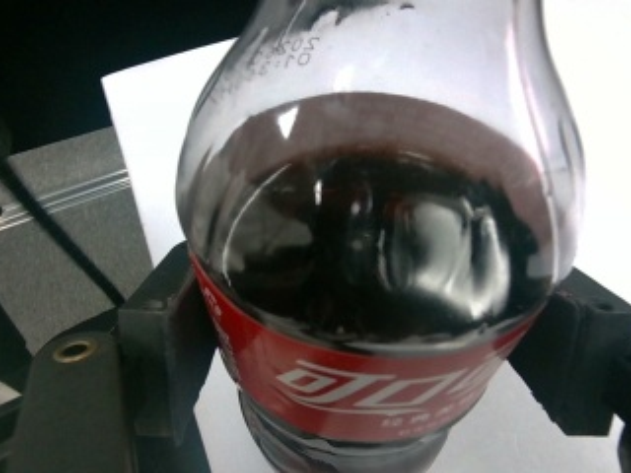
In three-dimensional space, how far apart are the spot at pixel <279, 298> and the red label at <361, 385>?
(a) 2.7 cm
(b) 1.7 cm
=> b
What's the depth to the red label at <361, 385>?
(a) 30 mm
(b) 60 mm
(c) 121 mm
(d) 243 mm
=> b
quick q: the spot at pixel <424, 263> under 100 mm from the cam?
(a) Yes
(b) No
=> a
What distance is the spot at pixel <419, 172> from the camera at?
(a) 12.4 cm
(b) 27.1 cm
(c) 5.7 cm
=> c
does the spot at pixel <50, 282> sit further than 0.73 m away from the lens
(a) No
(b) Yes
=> b
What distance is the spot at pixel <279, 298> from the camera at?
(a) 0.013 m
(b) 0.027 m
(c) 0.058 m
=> c
